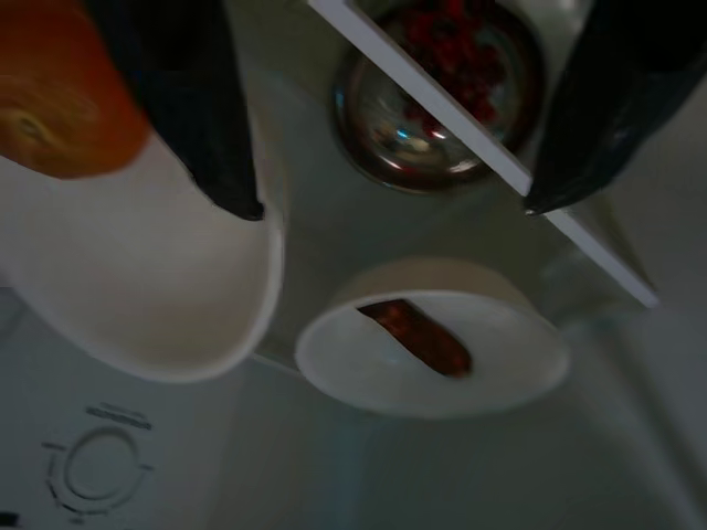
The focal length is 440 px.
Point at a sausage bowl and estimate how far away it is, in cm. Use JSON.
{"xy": [431, 351], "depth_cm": 28.5}
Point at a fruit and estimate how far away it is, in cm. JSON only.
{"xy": [61, 93], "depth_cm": 13.6}
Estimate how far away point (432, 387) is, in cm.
31.0
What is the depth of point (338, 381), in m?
0.295
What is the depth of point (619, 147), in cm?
7.7
